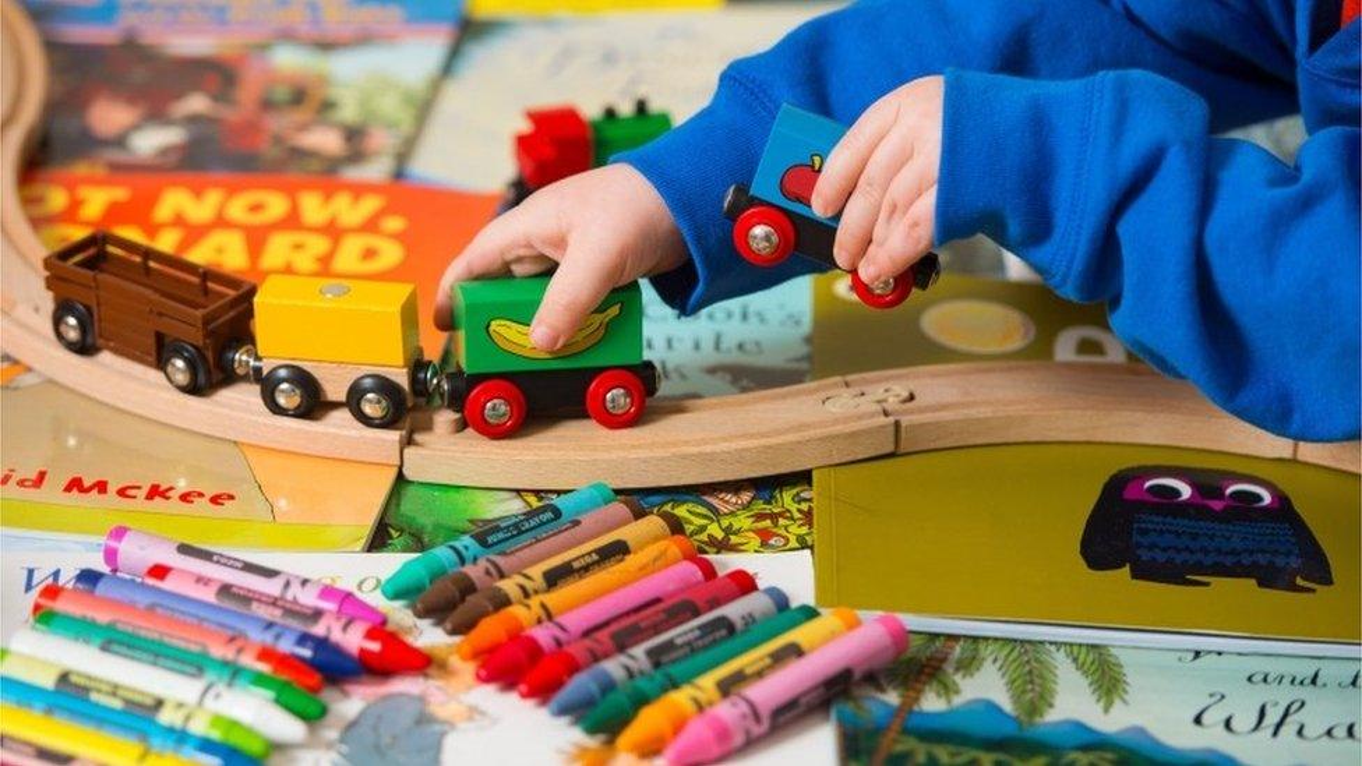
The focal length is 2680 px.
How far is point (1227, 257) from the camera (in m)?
0.878
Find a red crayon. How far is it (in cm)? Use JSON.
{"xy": [176, 632], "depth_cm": 82.1}
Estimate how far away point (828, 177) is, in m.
0.905
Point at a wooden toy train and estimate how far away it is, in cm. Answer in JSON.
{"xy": [346, 341], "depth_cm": 95.2}
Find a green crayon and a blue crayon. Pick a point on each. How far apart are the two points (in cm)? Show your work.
Green crayon: pixel (182, 660), depth ≈ 80.7 cm
Blue crayon: pixel (222, 620), depth ≈ 83.0 cm
Difference in the image plane ≈ 1.3 cm
Depth difference = 83.0 - 80.7 = 2.3 cm
Total distance = √(difference in the image plane² + depth difference²) = √(1.3² + 2.3²) = 2.6 cm
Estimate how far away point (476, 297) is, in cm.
94.4
